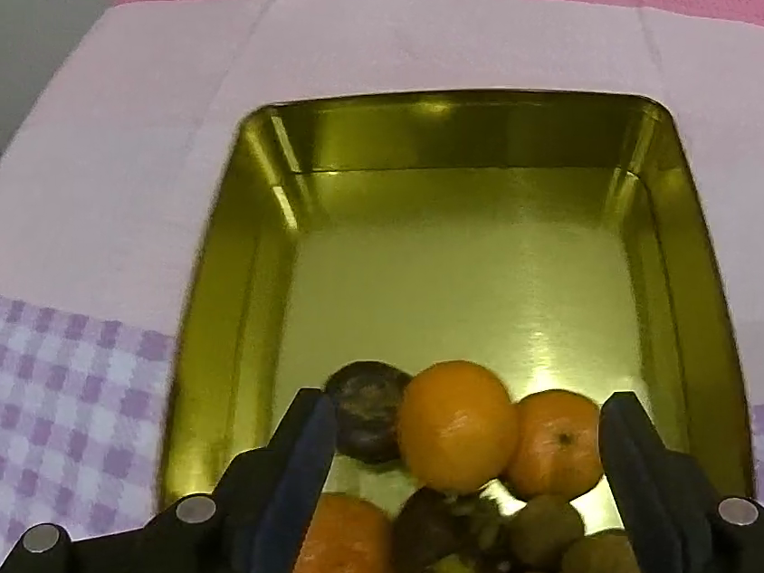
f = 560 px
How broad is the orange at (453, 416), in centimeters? 3.5 centimeters
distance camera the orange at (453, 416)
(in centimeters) 15.1 centimeters
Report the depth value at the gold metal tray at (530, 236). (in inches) 9.2 inches
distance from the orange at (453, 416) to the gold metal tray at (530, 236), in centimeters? 10.2 centimeters
